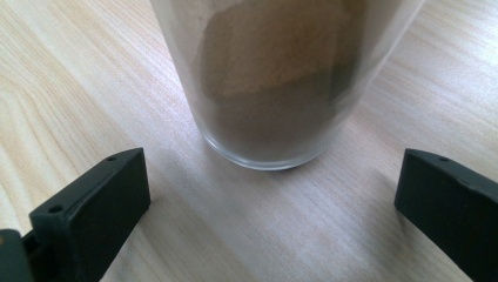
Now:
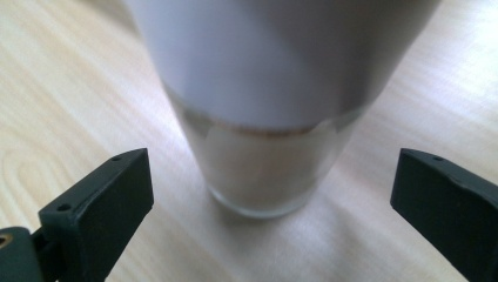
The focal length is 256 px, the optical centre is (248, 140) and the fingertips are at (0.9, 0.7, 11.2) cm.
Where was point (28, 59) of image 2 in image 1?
out of view
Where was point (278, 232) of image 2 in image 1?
[282, 191]
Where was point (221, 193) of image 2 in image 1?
[216, 142]
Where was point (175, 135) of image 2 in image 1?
[168, 78]
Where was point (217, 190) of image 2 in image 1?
[212, 140]
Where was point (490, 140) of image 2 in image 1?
out of view
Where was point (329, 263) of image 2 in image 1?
[341, 232]
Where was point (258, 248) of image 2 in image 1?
[256, 209]
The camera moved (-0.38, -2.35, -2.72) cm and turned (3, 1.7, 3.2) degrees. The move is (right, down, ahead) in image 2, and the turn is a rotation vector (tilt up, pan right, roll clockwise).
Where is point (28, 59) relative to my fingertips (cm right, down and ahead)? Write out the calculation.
Same point in image 1: out of view, so can't triangulate
Depth ≈ 22.5 cm
Right of the camera ≈ -19.5 cm
Down from the camera ≈ -7.2 cm
From the fingertips = (right, down, depth) - fingertips = (-19.5, -7.2, 22.5) - (0.9, 0.7, 11.2) = (-20.4, -7.9, 11.3) cm
Between the fingers? no
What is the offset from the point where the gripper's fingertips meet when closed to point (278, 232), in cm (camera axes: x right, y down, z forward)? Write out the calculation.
Same point in image 1: (282, 191)
Lens distortion: small
Without the rotation = (282, 191) rotated by (-3, -1.7, -3.2) degrees = (278, 203)
Parallax in y = 203 - 232 = -29 px
Pixels from centre = 203 - 140 = 63 px
Depth = (focal length * move down - pixels from centre * move ahead) / parallax = (256 * (-2.35) - 63 * (-2.72)) / (-29) = (-601.6 - (-171.36)) / (-29) = -430.24 / (-29) = 14.8 cm
Right of the camera = (x - centre x) * depth / focal length = (278 - 248) * 14.8 / 256 = 1.7 cm
Down from the camera = (y - centre y) * depth / focal length = (232 - 140) * 14.8 / 256 = 5.3 cm
From the fingertips = (right, down, depth) - fingertips = (1.7, 5.3, 14.8) - (0.9, 0.7, 11.2) = (0.8, 4.6, 3.6) cm
Between the fingers? no
